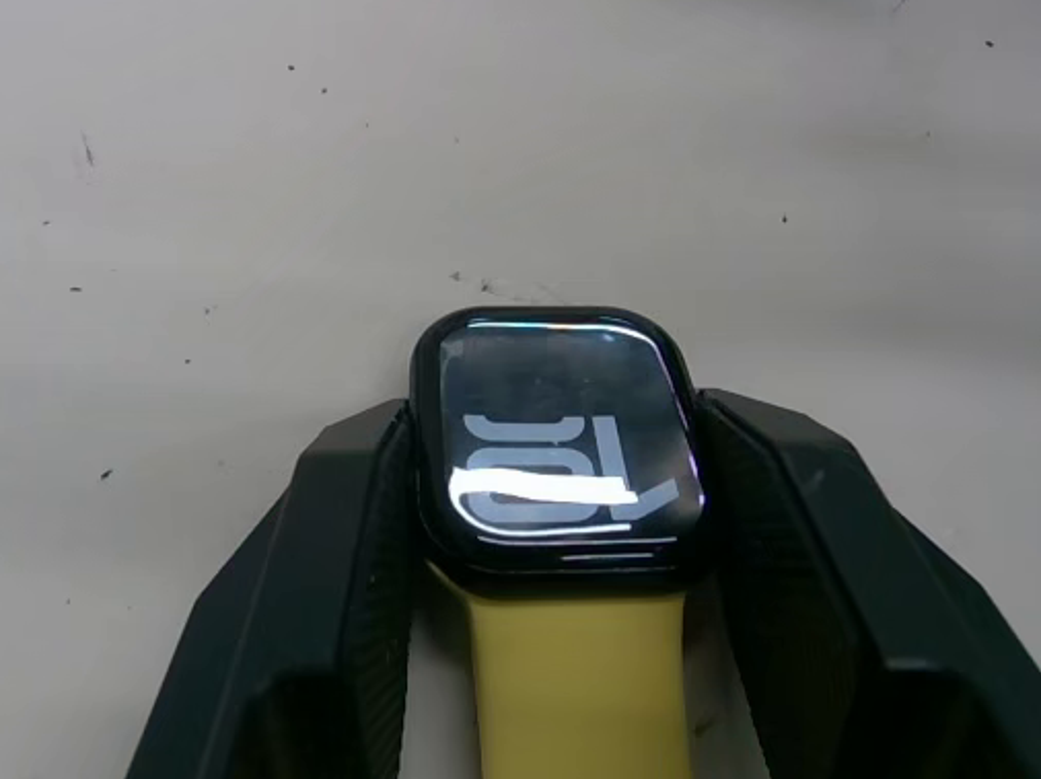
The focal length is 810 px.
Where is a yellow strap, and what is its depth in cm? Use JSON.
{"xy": [577, 677], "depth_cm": 7.9}
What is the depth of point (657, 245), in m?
0.12
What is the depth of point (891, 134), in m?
0.14
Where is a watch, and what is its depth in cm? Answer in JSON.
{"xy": [564, 502], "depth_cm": 8.5}
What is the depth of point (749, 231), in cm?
12.8
